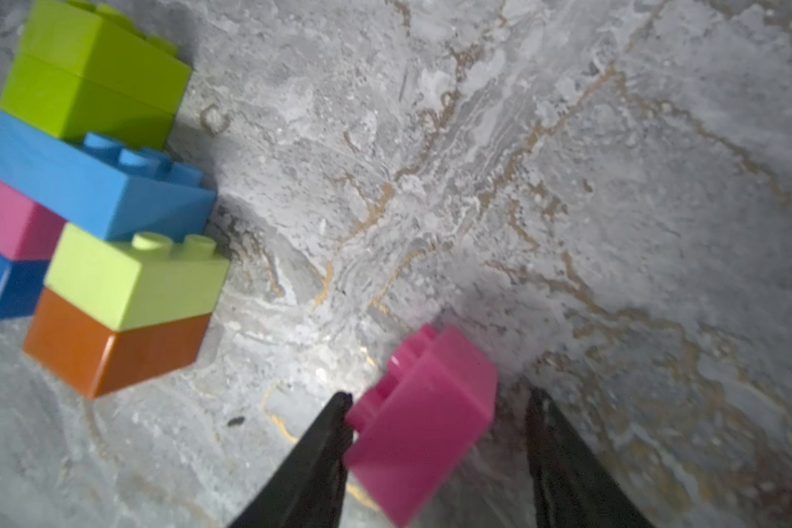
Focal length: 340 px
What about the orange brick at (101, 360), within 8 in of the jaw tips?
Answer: Yes
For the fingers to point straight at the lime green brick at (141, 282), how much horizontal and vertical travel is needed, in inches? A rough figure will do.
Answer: 3 left and 1 up
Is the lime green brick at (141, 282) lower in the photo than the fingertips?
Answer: No
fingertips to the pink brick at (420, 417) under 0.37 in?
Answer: No
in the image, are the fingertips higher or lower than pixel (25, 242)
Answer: Lower
